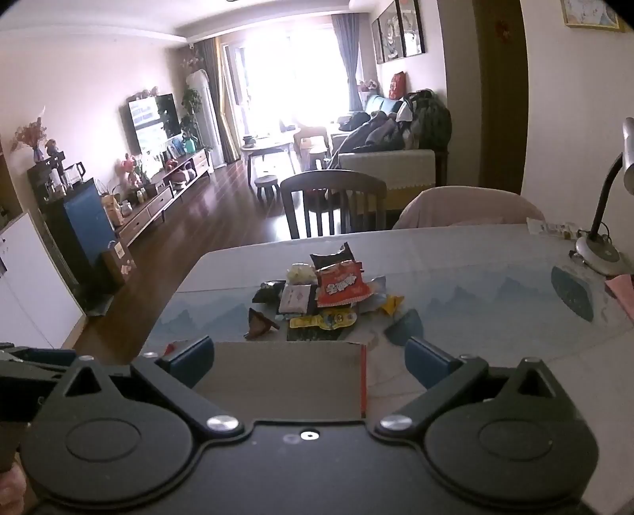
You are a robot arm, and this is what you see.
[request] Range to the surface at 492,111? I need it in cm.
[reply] roughly 170cm
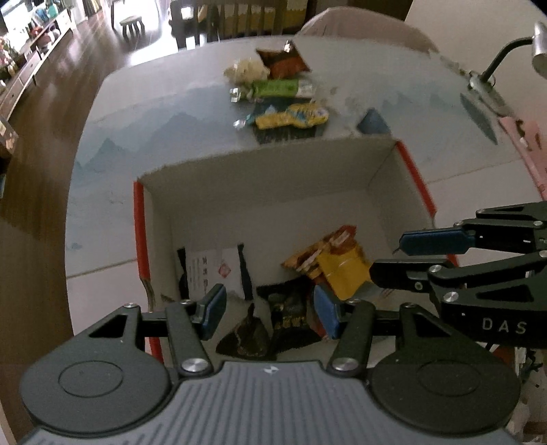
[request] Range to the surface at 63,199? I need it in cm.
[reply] roughly 111cm
